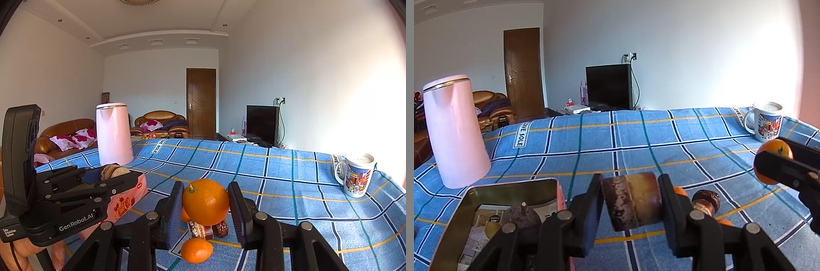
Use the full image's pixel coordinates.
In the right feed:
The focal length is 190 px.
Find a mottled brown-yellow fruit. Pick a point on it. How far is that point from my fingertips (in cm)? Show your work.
Where the fingertips would meet: at (630, 180), depth ~ 13.1 cm
Mottled brown-yellow fruit: at (632, 203), depth ~ 9.2 cm
Ahead = object depth - fingertip depth = 9.2 - 13.1 = -3.9 cm
Right of the fingertips ~ 0.1 cm
Down from the fingertips ~ 0.2 cm
Total distance = sqrt(ahead**2 + right**2 + down**2) = sqrt((-3.9)**2 + 0.1**2 + 0.2**2) = 3.9 cm
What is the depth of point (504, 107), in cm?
277.2
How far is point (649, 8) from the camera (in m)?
1.460
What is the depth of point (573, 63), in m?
2.749
